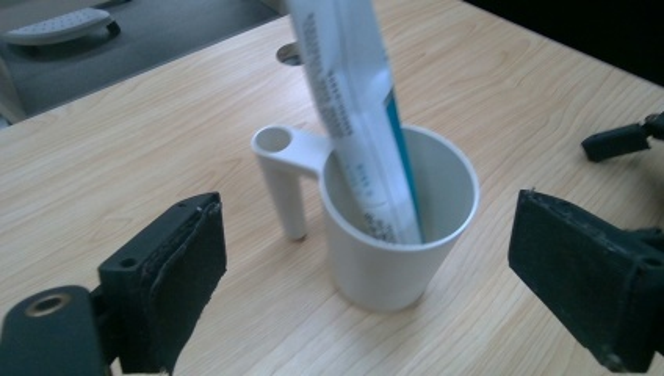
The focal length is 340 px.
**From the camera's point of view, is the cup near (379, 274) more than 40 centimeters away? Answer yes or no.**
No.

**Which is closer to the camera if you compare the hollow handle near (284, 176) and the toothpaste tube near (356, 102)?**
The nearer one is the toothpaste tube.

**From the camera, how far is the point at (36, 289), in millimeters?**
Depth: 236 millimeters.

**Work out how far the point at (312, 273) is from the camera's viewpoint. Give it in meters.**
Estimated at 0.238 meters.

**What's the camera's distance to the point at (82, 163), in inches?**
Its depth is about 11.9 inches.

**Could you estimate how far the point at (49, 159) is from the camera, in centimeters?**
30.7 centimeters from the camera.

